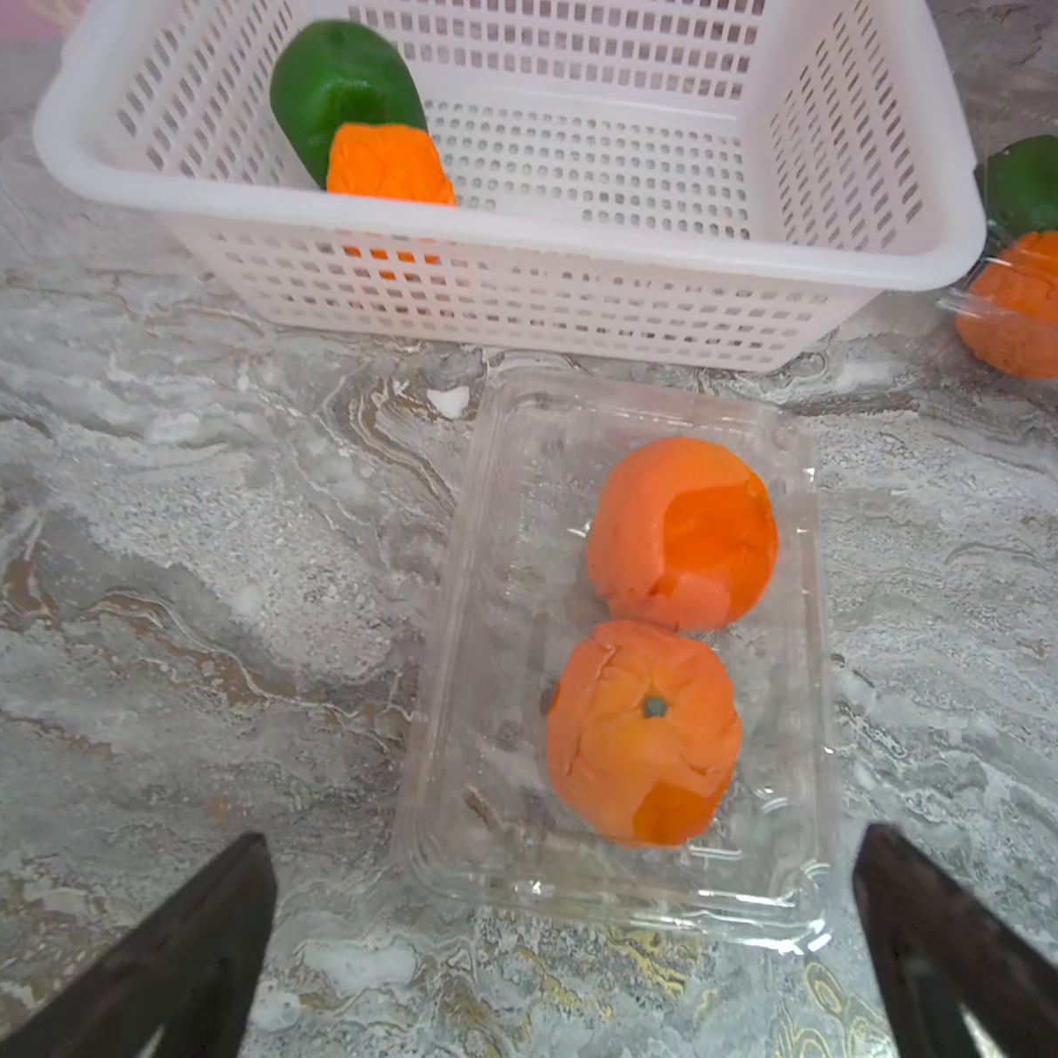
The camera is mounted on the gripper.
Camera-to-bright orange @ 641,721 range?
a: 6.6 centimetres b: 4.0 centimetres c: 18.3 centimetres d: 11.0 centimetres
c

Width of the bright orange @ 641,721 greater than 3 centimetres?
a: Yes b: No
a

How wide is the container @ 488,839 from the gripper's point of view?
a: 10.5 centimetres b: 17.3 centimetres
b

Distance of the container @ 488,839 relative to the dark green fruit @ 1041,178?
a: 24.5 centimetres b: 14.5 centimetres c: 41.4 centimetres d: 69.8 centimetres
c

